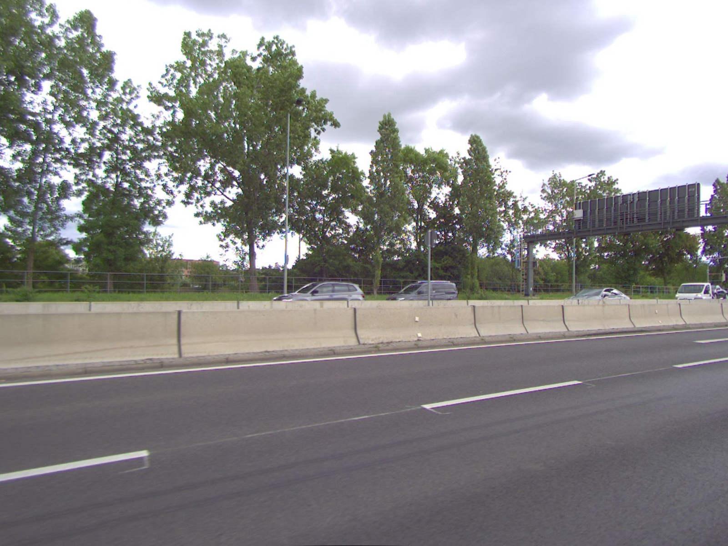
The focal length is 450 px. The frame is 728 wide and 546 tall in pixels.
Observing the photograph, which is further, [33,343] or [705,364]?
[705,364]

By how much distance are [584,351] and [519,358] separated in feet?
6.43

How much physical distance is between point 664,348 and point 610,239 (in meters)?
56.3

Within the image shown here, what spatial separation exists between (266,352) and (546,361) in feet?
16.4

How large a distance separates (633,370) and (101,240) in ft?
95.1

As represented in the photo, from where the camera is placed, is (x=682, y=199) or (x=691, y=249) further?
(x=691, y=249)

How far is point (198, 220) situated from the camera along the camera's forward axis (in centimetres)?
3656

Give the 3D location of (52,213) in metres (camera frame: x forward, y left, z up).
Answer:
(26.80, 18.98, 3.49)

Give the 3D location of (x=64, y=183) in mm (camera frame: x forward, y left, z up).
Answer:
(26023, 17653, 5080)

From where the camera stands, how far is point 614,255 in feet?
200

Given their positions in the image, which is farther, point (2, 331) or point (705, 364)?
point (705, 364)

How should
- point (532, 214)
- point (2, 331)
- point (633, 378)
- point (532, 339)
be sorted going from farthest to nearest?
point (532, 214) > point (532, 339) > point (633, 378) > point (2, 331)

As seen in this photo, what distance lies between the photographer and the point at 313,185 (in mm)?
37117

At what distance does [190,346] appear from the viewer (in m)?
7.49

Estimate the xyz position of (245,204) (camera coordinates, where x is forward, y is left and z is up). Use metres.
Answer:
(32.87, 8.71, 4.89)

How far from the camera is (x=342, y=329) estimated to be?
922cm

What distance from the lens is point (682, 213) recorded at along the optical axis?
103 feet

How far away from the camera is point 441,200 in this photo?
44.1 metres

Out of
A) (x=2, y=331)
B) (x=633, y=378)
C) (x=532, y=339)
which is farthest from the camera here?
(x=532, y=339)

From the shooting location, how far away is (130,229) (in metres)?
27.8

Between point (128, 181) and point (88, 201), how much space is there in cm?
376

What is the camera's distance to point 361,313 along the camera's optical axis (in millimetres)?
9510

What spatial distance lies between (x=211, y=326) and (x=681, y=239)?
239 feet
